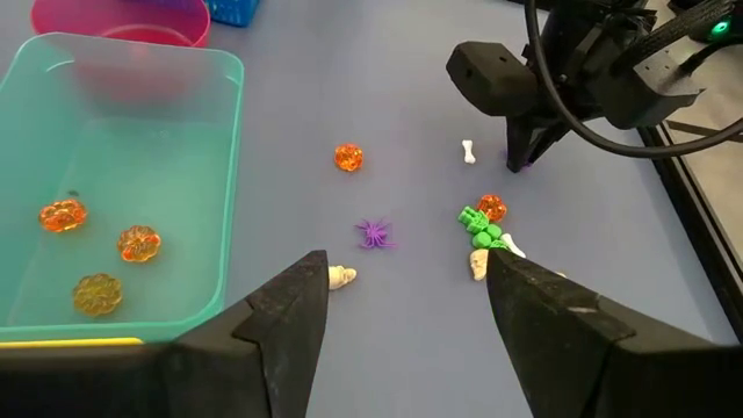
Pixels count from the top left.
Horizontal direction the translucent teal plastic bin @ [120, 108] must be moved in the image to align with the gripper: right.
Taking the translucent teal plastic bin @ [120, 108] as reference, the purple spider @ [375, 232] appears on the right side in the photo.
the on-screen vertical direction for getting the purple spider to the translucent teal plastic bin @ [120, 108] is up
